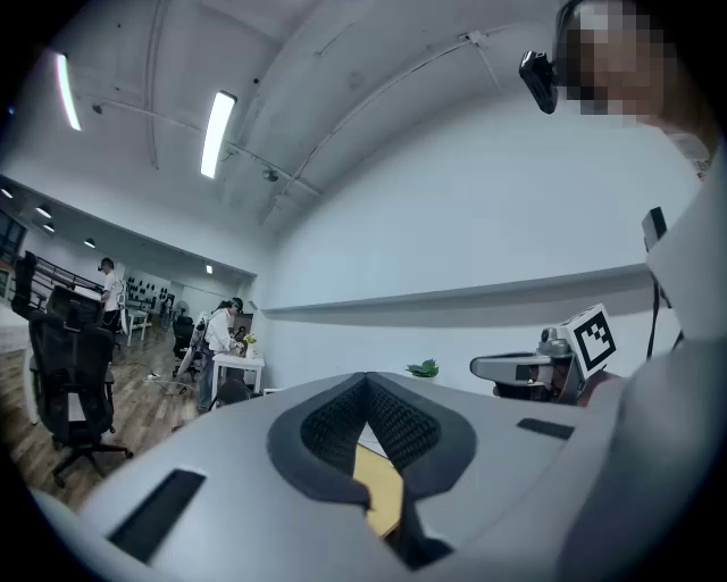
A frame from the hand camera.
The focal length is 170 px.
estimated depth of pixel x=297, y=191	222.0 cm.
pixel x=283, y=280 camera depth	226.4 cm.
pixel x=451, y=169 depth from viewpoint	83.0 cm.
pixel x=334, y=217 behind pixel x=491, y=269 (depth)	107.8 cm.
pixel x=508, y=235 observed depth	56.5 cm.
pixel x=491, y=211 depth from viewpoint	63.3 cm.
